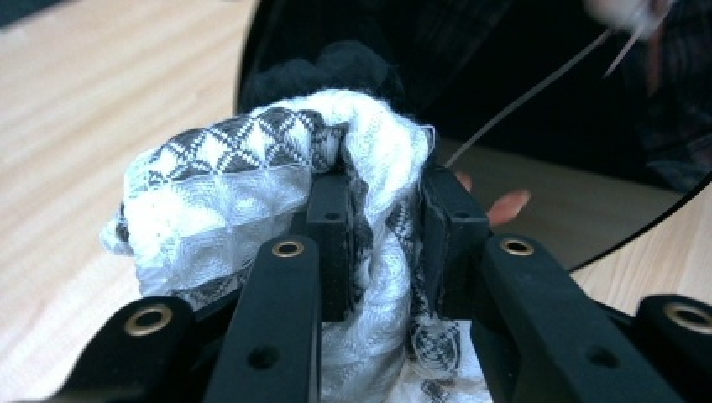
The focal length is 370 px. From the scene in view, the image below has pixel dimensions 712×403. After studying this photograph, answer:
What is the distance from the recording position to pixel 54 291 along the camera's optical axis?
197 millimetres

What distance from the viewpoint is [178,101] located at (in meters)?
0.274

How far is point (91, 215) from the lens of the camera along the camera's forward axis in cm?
22.1

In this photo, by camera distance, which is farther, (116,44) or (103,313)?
(116,44)

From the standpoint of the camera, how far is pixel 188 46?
30.7 cm

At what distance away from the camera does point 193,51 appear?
0.304m

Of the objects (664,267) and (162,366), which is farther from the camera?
(664,267)

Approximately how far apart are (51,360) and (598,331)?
0.765 feet

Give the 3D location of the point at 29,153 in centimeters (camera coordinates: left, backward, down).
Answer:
(21.9, -24.3, -3.2)

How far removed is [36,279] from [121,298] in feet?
0.165

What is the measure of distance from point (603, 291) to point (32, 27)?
47.6cm

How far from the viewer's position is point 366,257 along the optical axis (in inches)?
3.01

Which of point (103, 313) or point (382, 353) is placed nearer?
point (382, 353)

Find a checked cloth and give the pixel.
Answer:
[252, 183]

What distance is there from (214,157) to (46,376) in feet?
0.609

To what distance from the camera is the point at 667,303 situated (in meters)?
0.061

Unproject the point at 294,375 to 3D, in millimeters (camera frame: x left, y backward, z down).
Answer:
(8, -45, 22)

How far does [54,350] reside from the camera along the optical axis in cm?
18.2
